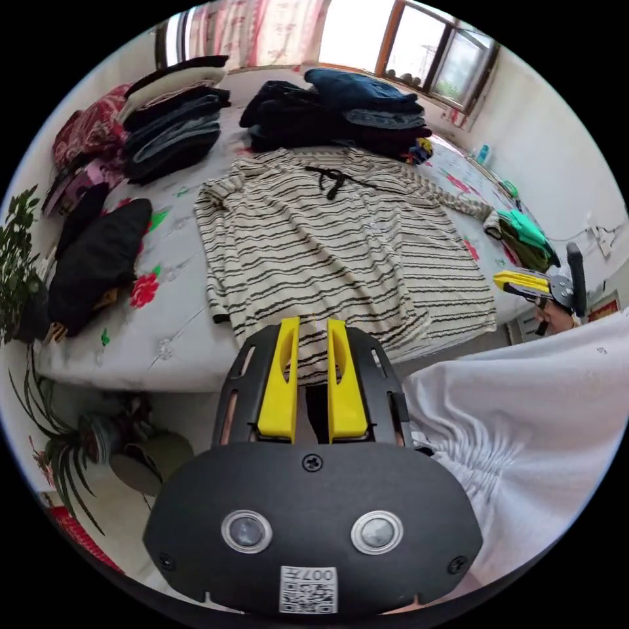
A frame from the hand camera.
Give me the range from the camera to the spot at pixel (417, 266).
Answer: Approximately 33.7 cm
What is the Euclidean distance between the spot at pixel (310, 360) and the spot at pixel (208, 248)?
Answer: Approximately 28.9 cm
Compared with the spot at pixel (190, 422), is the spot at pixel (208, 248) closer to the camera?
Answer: Yes
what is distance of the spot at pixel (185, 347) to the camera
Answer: Approximately 24.8 cm
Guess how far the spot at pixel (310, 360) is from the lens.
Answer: Approximately 26.5 cm
